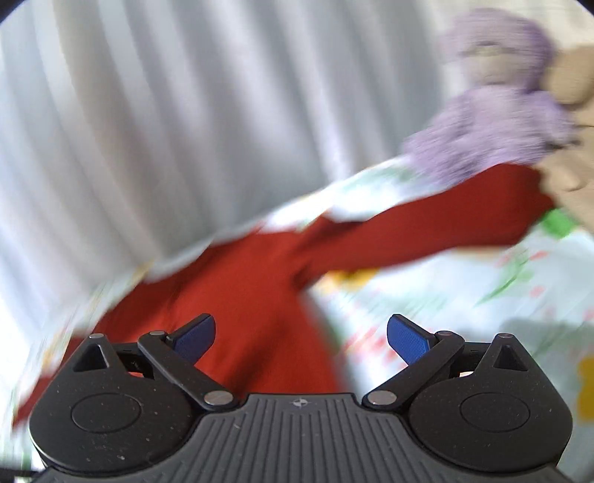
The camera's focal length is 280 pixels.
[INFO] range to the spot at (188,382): 0.06 m
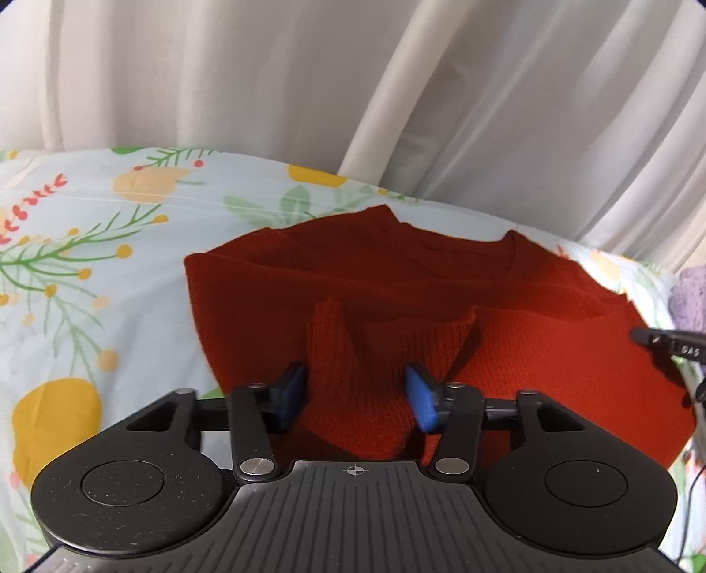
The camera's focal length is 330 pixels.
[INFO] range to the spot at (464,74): 0.29 m
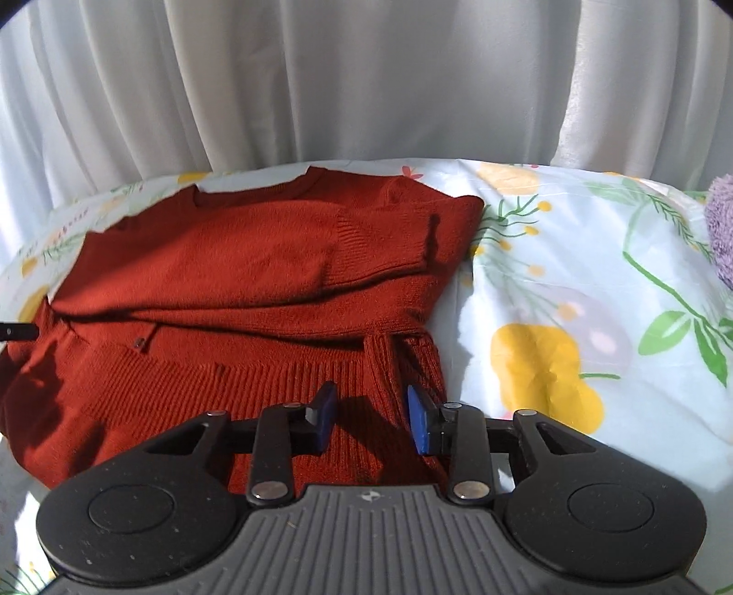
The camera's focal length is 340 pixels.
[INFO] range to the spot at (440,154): 0.45 m
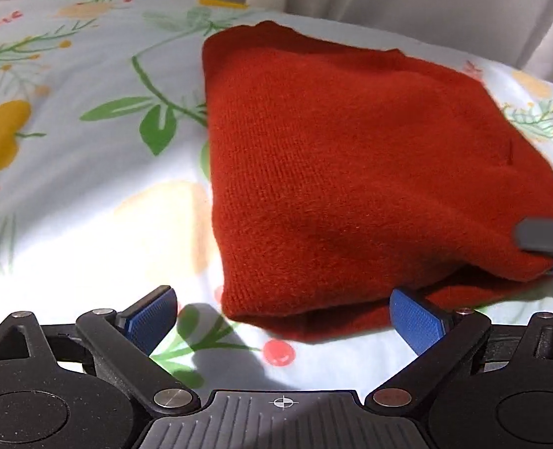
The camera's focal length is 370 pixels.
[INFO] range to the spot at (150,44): 0.31 m
